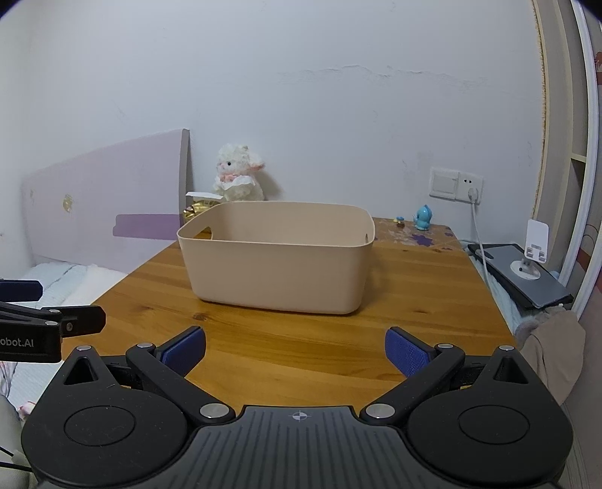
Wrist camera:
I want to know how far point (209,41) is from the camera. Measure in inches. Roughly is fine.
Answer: around 27 in
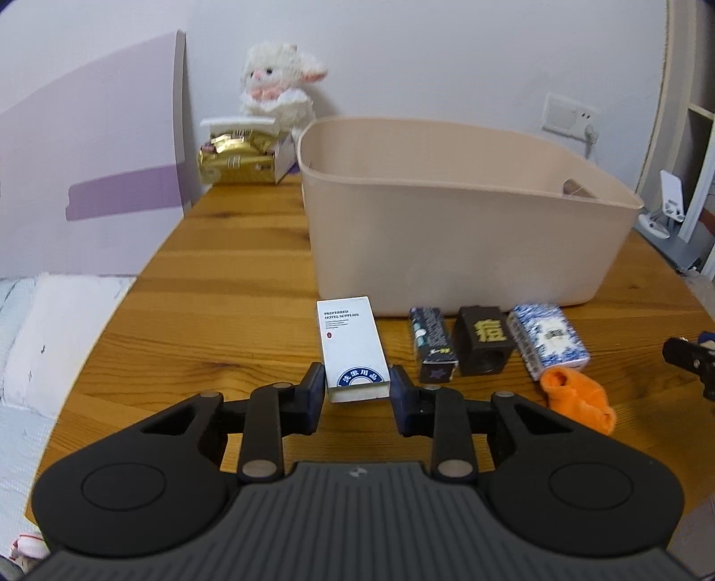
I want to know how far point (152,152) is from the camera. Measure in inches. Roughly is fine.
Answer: around 21 in
